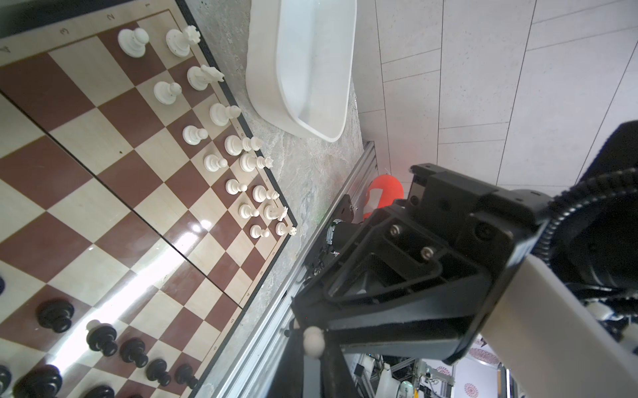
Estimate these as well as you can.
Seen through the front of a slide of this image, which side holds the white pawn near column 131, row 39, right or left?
Left.
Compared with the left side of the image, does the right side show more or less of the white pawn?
Less.
